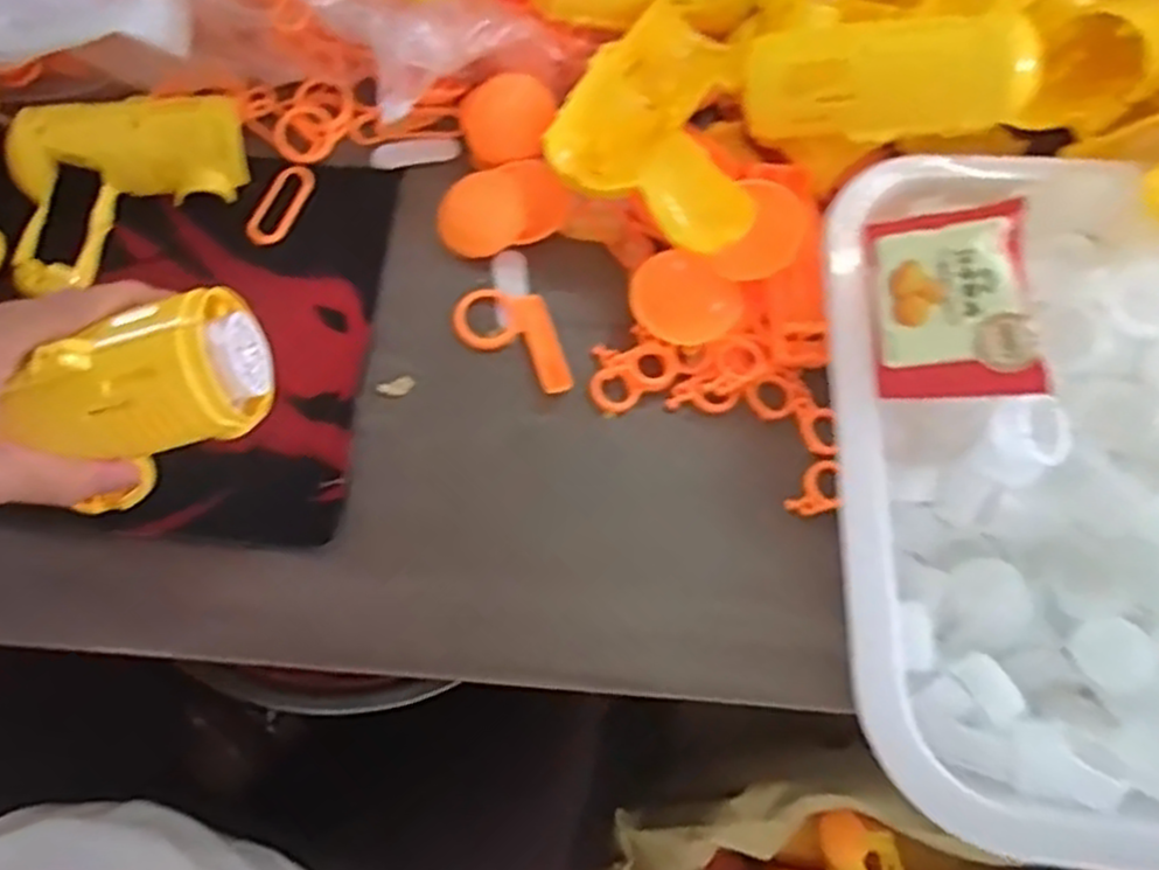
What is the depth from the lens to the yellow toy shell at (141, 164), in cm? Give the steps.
Opposite edges: (7, 170), (249, 170)
True size across the line of sight: about 13.8 cm
Apparent size = 249 - 7 = 242 px
Focal length: about 880 px
Distance = focal length * true size / apparent size = 880 * 13.8 / 242 = 50.2 cm
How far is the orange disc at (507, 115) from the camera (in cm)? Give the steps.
Opposite edges: (458, 112), (556, 112)
True size across the line of sight: about 5.7 cm
Apparent size = 556 - 458 = 98 px
Distance = focal length * true size / apparent size = 880 * 5.7 / 98 = 51.2 cm
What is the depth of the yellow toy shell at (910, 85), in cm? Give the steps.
Opposite edges: (741, 93), (1042, 68)
True size across the line of sight: about 14.8 cm
Apparent size = sqrt((1042 - 741)^2 + (93 - 68)^2) = 302 px
Distance = focal length * true size / apparent size = 880 * 14.8 / 302 = 43.1 cm
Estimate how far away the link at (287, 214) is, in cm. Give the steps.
Opposite edges: (304, 165), (257, 245)
True size across the line of sight: about 5.4 cm
Apparent size = sqrt((304 - 257)^2 + (245 - 165)^2) = 93 px
Distance = focal length * true size / apparent size = 880 * 5.4 / 93 = 51.1 cm
